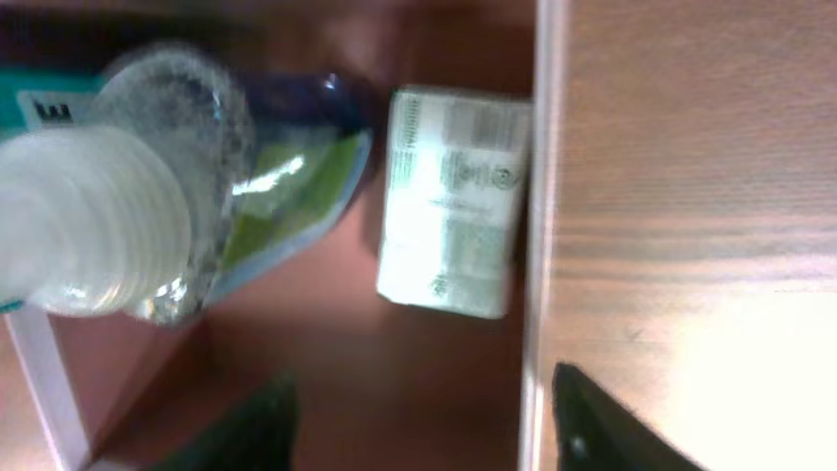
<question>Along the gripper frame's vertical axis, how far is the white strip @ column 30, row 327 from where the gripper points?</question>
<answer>32 millimetres down</answer>
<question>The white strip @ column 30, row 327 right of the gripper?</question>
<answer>No</answer>
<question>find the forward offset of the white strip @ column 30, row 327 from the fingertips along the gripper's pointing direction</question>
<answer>64 millimetres</answer>
